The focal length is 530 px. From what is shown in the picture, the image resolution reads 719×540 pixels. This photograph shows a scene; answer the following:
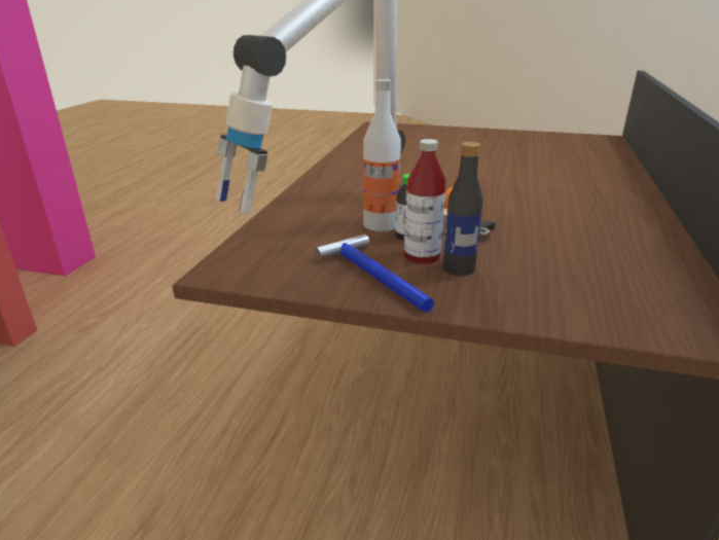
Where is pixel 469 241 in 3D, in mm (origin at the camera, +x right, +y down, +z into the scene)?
(192, -50, 930)

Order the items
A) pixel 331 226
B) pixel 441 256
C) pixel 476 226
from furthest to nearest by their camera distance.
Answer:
pixel 331 226
pixel 441 256
pixel 476 226

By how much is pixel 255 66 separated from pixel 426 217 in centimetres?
38.5

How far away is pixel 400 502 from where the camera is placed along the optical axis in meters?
1.34

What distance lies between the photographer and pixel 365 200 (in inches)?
44.49

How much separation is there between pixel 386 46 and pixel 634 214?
675 mm

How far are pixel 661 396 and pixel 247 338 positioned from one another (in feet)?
4.44

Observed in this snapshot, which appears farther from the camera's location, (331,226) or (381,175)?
(331,226)

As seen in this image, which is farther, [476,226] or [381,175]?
[381,175]

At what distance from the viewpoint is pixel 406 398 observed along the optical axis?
168.0cm

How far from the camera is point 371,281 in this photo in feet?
3.10

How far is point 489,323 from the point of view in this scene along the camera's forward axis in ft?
2.70

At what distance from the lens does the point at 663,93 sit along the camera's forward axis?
143.8cm

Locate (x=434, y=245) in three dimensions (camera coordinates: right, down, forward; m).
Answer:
(0.140, -0.046, 0.991)

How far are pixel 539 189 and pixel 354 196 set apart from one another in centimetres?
47.9

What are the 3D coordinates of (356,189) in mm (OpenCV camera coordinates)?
(-8, -208, 1379)

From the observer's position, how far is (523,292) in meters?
0.91

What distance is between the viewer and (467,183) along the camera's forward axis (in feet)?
2.93

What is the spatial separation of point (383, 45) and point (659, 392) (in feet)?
3.17

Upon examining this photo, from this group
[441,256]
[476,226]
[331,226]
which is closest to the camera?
[476,226]

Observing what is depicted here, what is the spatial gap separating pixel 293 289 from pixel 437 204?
0.30 meters

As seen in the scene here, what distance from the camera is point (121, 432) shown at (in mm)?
1553
